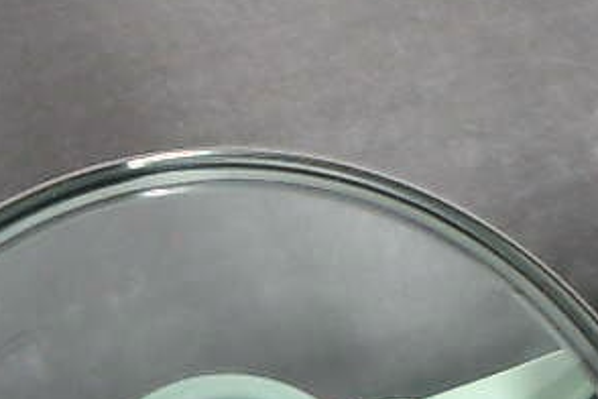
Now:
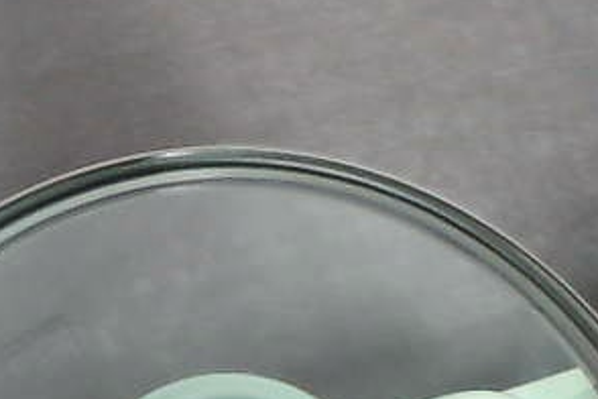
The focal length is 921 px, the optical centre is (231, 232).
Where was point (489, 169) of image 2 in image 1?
[418, 180]
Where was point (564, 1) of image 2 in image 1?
[489, 9]
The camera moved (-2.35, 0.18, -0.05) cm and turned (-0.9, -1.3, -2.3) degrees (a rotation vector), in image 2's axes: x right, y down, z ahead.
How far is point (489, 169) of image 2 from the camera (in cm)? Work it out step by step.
In image 1: (418, 180)
Lens distortion: small
With the camera's turn undone = (418, 180) rotated by (0.9, 1.3, 2.3) degrees = (442, 173)
Shift in x = 442 - 489 = -47 px
Pixels from centre = 442 - 231 = 211 px
Depth = (focal length × move right - pixels from centre × move ahead) / shift = (921 × (-2.35) - 211 × (-0.05)) / (-47) = (-2164.35 - (-10.55)) / (-47) = -2153.8 / (-47) = 45.8 cm
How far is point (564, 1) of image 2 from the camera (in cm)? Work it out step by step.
In image 1: (489, 9)
Lens distortion: small
With the camera's turn undone = (489, 9) rotated by (0.9, 1.3, 2.3) degrees = (522, 3)
Shift in x = 522 - 564 = -42 px
Pixels from centre = 522 - 231 = 291 px
Depth = (focal length × move right - pixels from centre × move ahead) / shift = (921 × (-2.35) - 291 × (-0.05)) / (-42) = (-2164.35 - (-14.55)) / (-42) = -2149.8 / (-42) = 51.2 cm
